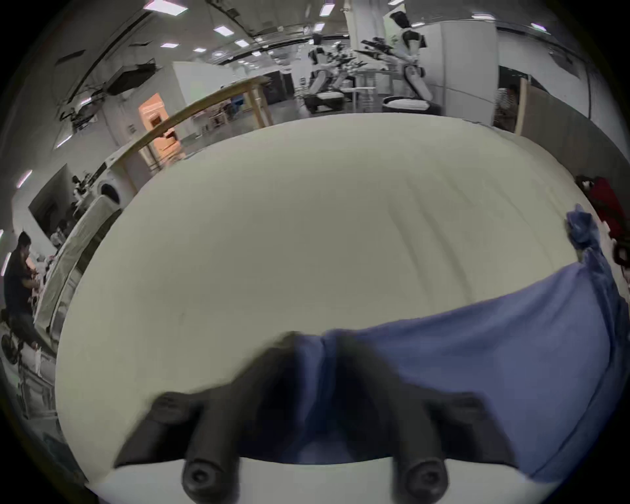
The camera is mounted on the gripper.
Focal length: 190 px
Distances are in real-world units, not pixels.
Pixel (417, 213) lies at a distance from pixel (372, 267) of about 9.4 cm.
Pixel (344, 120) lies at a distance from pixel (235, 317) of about 63.7 cm.
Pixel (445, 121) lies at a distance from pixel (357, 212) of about 68.9 cm.
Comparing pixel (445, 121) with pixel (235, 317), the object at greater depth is pixel (445, 121).
